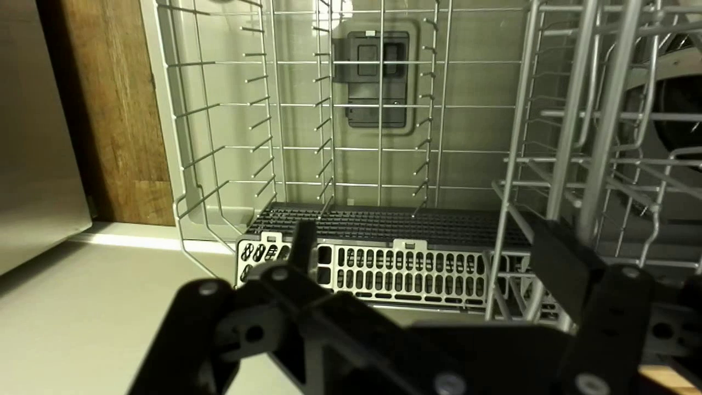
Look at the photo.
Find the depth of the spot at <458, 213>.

It's about 60.3 cm away.

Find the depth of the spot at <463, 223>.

It's about 56.8 cm away.

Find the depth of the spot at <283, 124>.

It's about 68.1 cm away.

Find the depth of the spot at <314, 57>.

It's about 63.8 cm away.

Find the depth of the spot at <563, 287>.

It's about 14.0 cm away.

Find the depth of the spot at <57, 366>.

It's about 58.8 cm away.

